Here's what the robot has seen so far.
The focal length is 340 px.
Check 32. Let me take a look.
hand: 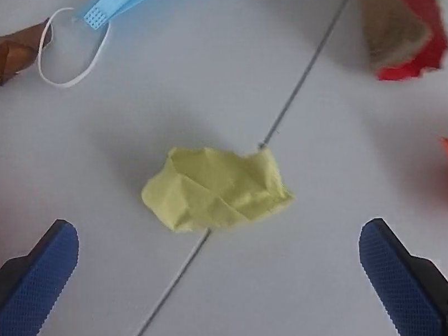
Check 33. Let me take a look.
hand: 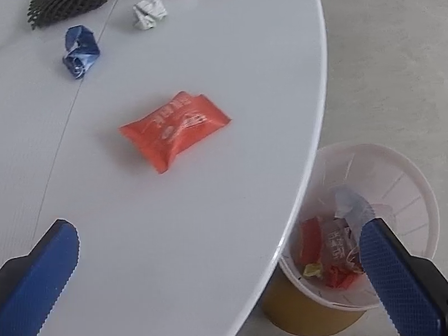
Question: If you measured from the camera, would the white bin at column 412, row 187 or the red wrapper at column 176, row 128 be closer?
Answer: the red wrapper

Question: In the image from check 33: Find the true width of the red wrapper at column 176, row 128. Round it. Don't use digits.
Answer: four centimetres

